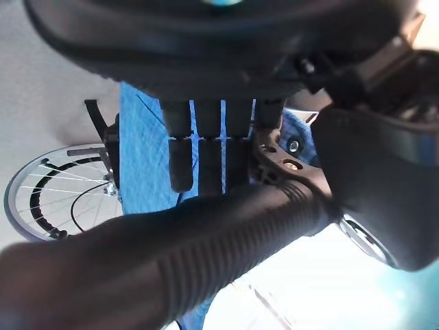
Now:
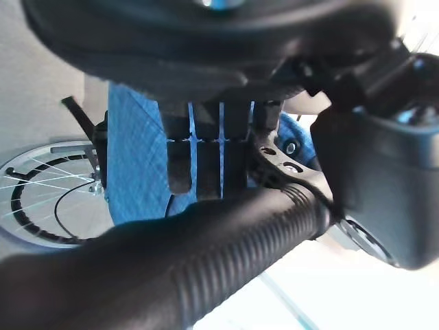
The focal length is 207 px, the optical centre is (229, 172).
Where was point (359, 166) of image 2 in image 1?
on the gripper
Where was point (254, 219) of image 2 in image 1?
moved
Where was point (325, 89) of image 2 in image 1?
on the gripper
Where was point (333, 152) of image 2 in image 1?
on the gripper
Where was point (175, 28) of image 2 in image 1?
on the gripper
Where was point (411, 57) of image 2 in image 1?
on the gripper
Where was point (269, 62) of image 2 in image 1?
on the gripper
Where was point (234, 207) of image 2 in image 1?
on the gripper
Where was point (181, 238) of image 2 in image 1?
on the gripper
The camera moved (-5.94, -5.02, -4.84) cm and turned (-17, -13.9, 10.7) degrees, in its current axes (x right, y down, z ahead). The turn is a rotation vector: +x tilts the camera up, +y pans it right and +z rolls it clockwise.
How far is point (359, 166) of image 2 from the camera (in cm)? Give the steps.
Match in image 1: it moves with the camera, so can't triangulate
Depth by eye ≈ 6.3 cm
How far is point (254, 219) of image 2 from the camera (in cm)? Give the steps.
Match in image 1: it moved, so can't triangulate
Depth by eye ≈ 6.4 cm
